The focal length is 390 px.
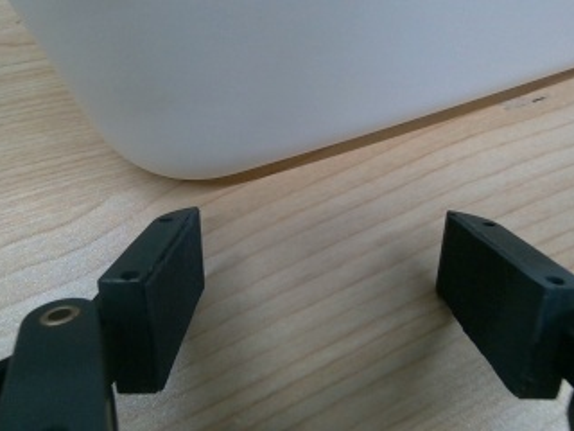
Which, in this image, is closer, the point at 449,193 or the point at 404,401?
the point at 404,401

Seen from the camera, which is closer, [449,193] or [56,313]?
[56,313]

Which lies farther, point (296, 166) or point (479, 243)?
point (296, 166)

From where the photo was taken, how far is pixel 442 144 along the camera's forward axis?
0.133 meters

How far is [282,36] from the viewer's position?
8.1 cm

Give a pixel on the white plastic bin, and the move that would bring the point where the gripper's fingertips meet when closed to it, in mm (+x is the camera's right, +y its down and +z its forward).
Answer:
(334,81), offset (3, -41, -17)

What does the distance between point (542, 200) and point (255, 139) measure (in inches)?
3.61

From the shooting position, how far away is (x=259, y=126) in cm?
10.1

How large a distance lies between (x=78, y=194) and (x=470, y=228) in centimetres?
11.1

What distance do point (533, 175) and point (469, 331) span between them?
72mm

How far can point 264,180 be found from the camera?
0.408 feet

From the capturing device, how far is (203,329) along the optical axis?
0.332ft

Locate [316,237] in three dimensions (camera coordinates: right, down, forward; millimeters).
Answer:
(9, 7, 115)

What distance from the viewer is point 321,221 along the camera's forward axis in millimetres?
117

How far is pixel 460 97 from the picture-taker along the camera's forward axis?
122mm

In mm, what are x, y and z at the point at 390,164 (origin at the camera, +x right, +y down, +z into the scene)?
(34, -17, 128)

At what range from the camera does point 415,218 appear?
0.119 m
